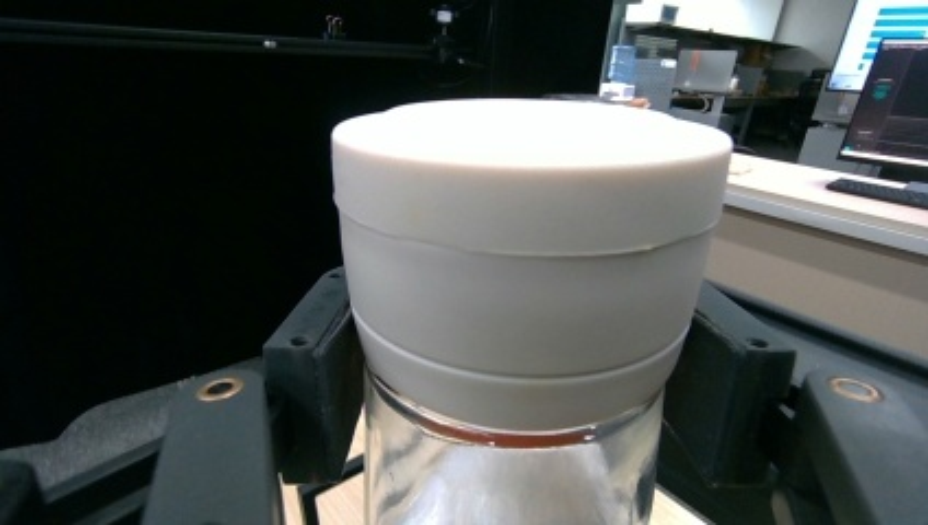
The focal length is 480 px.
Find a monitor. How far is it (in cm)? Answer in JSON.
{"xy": [887, 127], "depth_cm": 147.2}
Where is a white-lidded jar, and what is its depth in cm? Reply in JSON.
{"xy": [530, 208], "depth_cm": 5.4}
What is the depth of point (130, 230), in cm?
112.6
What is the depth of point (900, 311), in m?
1.21
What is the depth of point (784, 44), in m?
4.80
